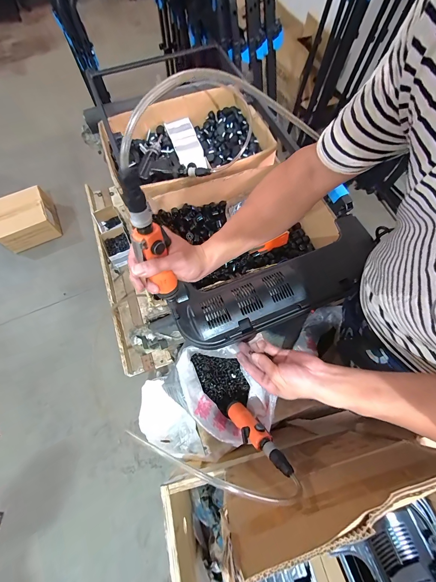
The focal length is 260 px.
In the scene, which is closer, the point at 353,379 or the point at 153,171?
the point at 353,379

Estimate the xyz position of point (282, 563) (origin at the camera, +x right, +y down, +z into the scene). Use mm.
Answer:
(69, 292, 274)

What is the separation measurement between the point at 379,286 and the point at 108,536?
61.67 inches

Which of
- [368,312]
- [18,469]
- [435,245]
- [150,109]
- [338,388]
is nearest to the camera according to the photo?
[435,245]

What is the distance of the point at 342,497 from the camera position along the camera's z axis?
353mm

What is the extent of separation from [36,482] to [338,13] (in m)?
2.971

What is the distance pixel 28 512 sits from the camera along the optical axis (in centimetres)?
122.6

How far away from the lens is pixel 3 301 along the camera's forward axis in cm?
166.0

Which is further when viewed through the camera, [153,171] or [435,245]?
[153,171]

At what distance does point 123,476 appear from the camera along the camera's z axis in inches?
47.85

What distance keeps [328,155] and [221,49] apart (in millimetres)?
1071

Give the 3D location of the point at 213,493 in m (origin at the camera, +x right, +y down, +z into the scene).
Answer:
(-0.016, 0.667, 0.845)

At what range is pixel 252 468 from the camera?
59.7 centimetres

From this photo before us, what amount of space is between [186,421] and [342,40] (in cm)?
228.4

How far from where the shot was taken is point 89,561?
114.6cm

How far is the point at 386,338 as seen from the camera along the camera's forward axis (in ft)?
1.468

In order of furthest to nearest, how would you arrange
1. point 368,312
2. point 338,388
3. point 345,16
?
point 345,16, point 368,312, point 338,388

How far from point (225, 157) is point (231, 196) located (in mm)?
173

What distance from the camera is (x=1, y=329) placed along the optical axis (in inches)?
59.43

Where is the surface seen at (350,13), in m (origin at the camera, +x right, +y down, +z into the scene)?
(0.752, -1.576, 1.453)

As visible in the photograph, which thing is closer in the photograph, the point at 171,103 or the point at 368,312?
the point at 368,312

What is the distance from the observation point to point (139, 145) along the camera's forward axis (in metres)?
0.839

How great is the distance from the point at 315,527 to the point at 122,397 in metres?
1.203
